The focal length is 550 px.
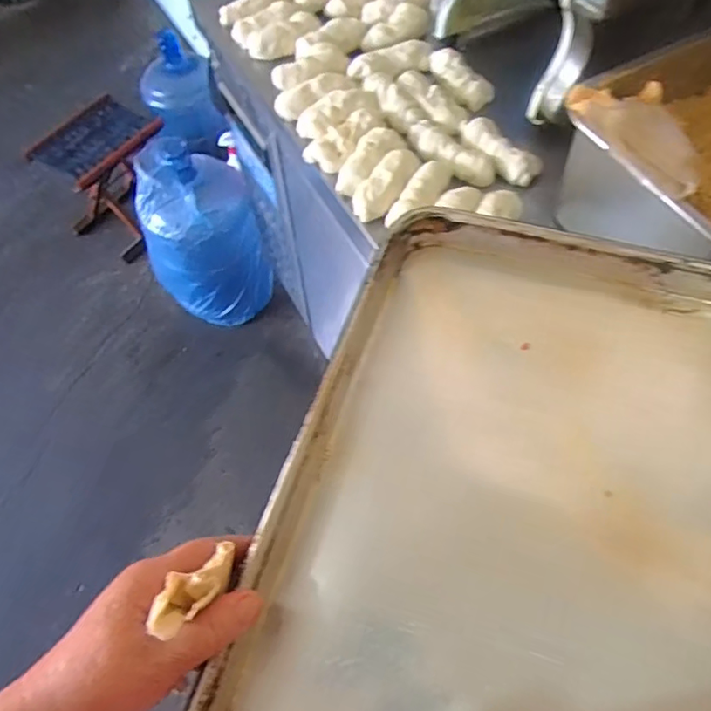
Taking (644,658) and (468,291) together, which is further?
(468,291)

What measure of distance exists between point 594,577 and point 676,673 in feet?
0.19

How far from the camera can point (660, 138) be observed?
0.52 meters

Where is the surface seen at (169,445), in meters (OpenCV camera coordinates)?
(-0.492, 0.240, 1.450)

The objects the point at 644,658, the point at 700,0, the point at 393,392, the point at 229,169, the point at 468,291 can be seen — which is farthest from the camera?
the point at 229,169

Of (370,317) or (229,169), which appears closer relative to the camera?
(370,317)

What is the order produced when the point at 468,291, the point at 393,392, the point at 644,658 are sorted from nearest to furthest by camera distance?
1. the point at 644,658
2. the point at 393,392
3. the point at 468,291

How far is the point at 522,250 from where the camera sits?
0.41 metres

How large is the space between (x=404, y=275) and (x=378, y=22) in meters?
0.66

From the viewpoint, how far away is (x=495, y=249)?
418 mm

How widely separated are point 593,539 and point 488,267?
204 millimetres

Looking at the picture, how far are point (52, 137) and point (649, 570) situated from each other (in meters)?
1.74

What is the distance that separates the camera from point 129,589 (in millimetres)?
275

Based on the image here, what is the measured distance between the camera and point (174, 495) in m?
1.38

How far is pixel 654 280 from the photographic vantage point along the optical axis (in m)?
0.40

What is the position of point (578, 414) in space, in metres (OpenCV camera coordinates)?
(0.149, 0.040, 0.366)

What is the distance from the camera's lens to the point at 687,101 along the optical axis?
690 mm

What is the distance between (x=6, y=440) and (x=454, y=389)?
1.50 metres

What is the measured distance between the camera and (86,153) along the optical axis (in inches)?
64.80

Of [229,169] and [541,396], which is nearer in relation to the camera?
[541,396]

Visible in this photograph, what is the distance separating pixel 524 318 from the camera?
397 mm

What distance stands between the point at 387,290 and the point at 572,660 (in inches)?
10.57

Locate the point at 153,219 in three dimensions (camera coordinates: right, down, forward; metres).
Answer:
(-0.488, -0.326, 1.351)
